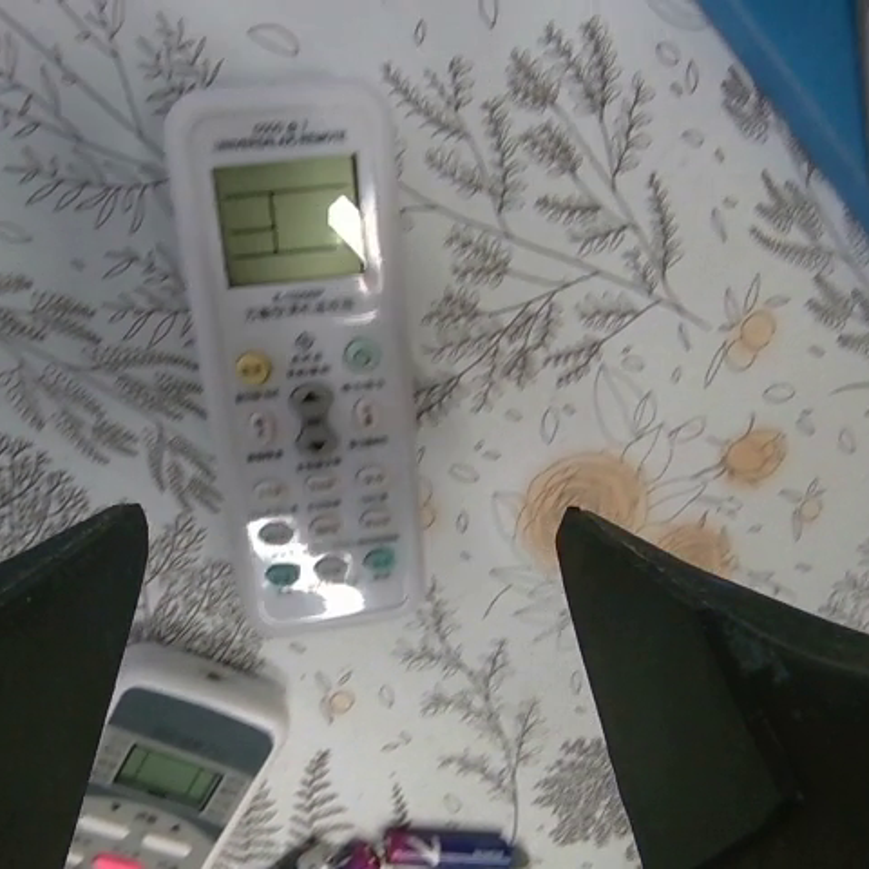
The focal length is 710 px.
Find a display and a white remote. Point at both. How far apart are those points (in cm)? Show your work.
Display: at (290, 216), depth ≈ 15.4 cm
White remote: at (283, 171), depth ≈ 15.1 cm
Difference in the image plane ≈ 0.9 cm
Depth difference = 15.4 - 15.1 = 0.3 cm
Distance = sqrt(difference in the image plane^2 + depth difference^2) = sqrt(0.9^2 + 0.3^2) = 0.9 cm
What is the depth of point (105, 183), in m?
0.166
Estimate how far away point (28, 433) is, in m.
0.181
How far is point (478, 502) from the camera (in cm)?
20.4
